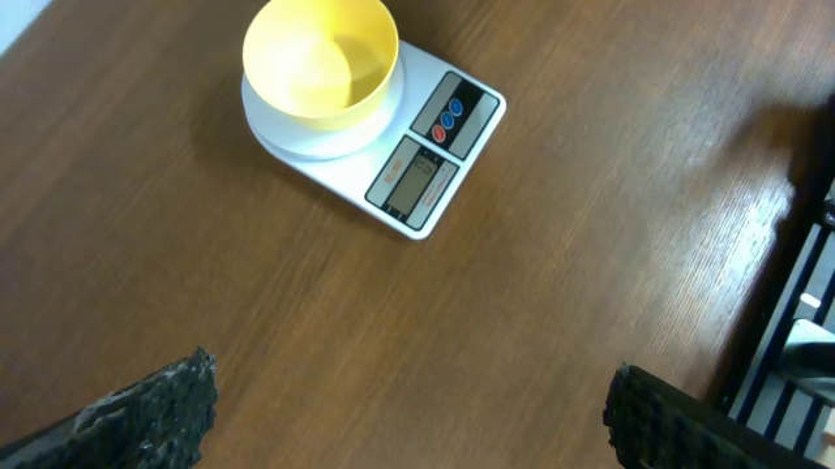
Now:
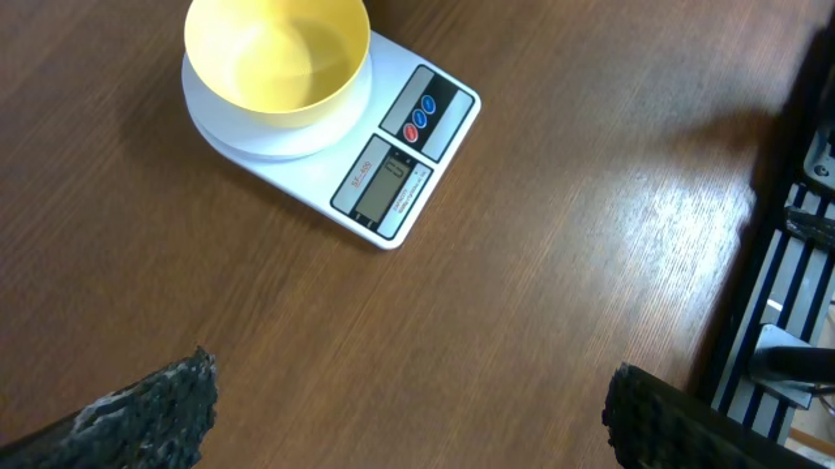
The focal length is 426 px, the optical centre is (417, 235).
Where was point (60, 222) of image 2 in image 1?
[144, 214]
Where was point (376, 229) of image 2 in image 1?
[405, 221]
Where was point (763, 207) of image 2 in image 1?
[803, 202]
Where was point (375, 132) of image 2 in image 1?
[406, 133]
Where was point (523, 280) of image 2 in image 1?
[545, 271]
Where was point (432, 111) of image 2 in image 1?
[459, 113]
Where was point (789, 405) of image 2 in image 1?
[825, 403]
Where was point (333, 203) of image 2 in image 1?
[367, 197]
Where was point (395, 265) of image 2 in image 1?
[424, 253]
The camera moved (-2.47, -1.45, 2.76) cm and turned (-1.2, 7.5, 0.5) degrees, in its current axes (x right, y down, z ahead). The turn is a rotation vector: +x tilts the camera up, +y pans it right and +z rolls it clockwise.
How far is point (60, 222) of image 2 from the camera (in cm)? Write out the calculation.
Match in image 1: (144, 214)
Lens distortion: small
Without the rotation = (144, 214) rotated by (1.2, -7.5, -0.5) degrees = (57, 205)
Shift in y = 205 - 222 = -17 px
Pixels from centre = 205 - 235 = -30 px
Depth = (focal length × move down - pixels from centre × move ahead) / shift = (426 × (-1.45) - (-30) × 2.76) / (-17) = (-617.7 - (-82.8)) / (-17) = -534.9 / (-17) = 31.5 cm
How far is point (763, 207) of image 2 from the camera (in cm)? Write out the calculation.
Match in image 1: (803, 202)
Lens distortion: small
Without the rotation = (803, 202) rotated by (1.2, -7.5, -0.5) degrees = (712, 194)
Shift in x = 712 - 763 = -51 px
Pixels from centre = 712 - 417 = 295 px
Depth = (focal length × move right - pixels from centre × move ahead) / shift = (426 × (-2.47) - 295 × 2.76) / (-51) = (-1052.22 - 814.2) / (-51) = -1866.42 / (-51) = 36.6 cm
